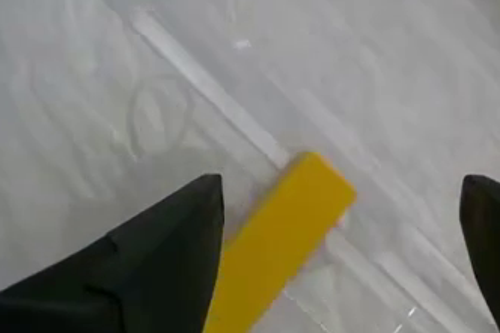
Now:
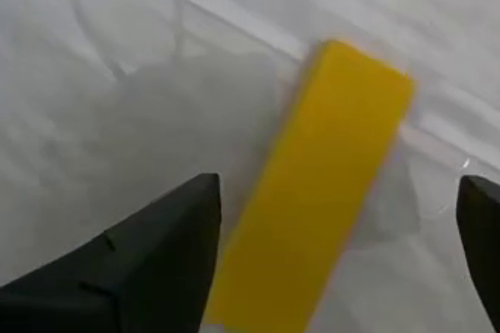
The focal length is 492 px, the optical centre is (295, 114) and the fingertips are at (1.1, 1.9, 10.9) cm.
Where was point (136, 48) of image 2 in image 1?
[155, 135]
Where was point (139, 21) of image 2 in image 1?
[164, 106]
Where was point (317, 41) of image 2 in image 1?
[296, 152]
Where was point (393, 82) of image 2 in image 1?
[342, 190]
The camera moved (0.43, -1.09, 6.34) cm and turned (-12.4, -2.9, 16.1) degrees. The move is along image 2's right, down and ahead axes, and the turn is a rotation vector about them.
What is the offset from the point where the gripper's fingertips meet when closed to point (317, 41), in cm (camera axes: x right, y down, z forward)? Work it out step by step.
Same point in image 1: (296, 152)
Lens distortion: small
With the camera's turn undone = (296, 152) rotated by (12.4, 2.9, -16.1) degrees = (316, 41)
Disparity in x = 316 − 317 = -1 px, too small to triangulate
Estimated depth ≈ 13.7 cm
Right of the camera = (x − centre x) × depth / focal length = (317 − 295) × 13.7 / 492 = 0.6 cm
Down from the camera = (y − centre y) × depth / focal length = (41 − 114) × 13.7 / 492 = -2.0 cm
From the fingertips = (right, down, depth) − fingertips = (0.6, -2.0, 13.7) − (1.1, 1.9, 10.9) = (-0.5, -3.9, 2.8) cm
Between the fingers? no
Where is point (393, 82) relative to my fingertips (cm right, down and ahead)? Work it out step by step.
Same point in image 1: (342, 190)
Lens distortion: small
With the camera's turn undone = (342, 190) rotated by (12.4, 2.9, -16.1) degrees = (371, 65)
Disparity in x = 371 − 393 = -22 px
Pixels from centre = 371 − 295 = 76 px
Depth = (focal length × move right − pixels from centre × move ahead) / disparity = (492 × 0.43 − 76 × 6.34) / (-22) = (211.56 − 481.84) / (-22) = -270.28 / (-22) = 12.3 cm
Right of the camera = (x − centre x) × depth / focal length = (393 − 295) × 12.3 / 492 = 2.5 cm
Down from the camera = (y − centre y) × depth / focal length = (82 − 114) × 12.3 / 492 = -0.8 cm
From the fingertips = (right, down, depth) − fingertips = (2.5, -0.8, 12.3) − (1.1, 1.9, 10.9) = (1.4, -2.7, 1.4) cm
Between the fingers? no
